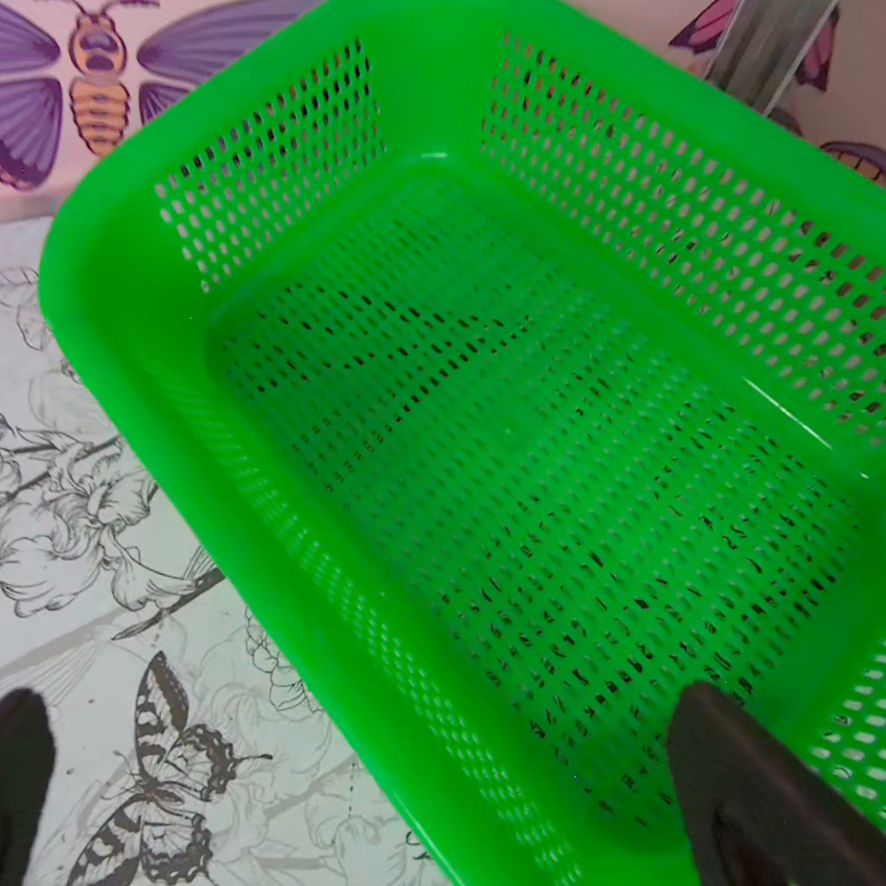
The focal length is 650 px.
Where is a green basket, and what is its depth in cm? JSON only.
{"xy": [586, 414], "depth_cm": 31.5}
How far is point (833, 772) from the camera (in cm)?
23.2
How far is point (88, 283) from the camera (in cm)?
26.5
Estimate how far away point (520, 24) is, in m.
0.315
